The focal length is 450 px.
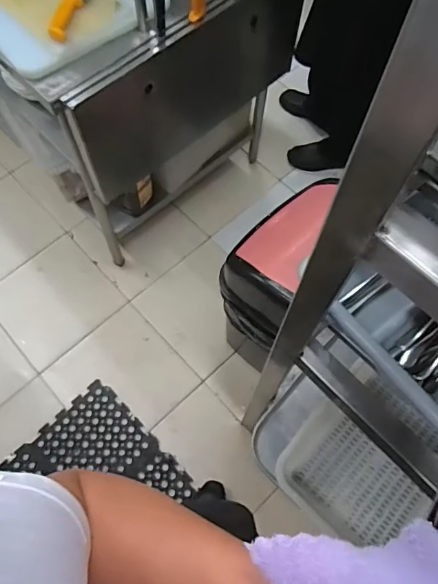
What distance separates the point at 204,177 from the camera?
1.76 meters

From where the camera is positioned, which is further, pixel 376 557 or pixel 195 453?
pixel 195 453

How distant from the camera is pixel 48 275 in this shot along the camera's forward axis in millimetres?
1690

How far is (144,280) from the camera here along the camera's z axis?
1664 mm

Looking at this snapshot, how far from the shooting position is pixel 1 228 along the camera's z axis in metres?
1.75

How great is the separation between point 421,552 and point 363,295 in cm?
45.5

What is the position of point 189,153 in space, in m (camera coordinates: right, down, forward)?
(-0.108, -0.485, 1.577)

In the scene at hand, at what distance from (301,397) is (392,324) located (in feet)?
1.27

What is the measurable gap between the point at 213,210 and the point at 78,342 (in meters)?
0.79

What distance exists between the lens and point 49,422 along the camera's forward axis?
1453 millimetres

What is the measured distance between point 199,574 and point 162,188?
4.527 ft

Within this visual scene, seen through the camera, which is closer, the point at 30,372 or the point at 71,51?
the point at 71,51

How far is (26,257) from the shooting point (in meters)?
1.71

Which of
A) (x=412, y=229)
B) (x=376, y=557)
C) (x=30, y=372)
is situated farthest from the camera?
(x=30, y=372)

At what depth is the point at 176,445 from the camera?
1.44 meters

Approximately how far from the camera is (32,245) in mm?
1708

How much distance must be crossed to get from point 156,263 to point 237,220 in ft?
1.25

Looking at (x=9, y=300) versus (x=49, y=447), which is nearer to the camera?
(x=49, y=447)

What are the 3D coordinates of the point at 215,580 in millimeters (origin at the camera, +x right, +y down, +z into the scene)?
(-3, 203, 313)

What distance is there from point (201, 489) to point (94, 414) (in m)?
0.42

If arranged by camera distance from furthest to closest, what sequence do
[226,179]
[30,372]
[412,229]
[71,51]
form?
1. [226,179]
2. [30,372]
3. [71,51]
4. [412,229]

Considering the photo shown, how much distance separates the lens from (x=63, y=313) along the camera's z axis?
166.2cm

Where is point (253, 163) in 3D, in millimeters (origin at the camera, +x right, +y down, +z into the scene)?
(144, -542, 1902)
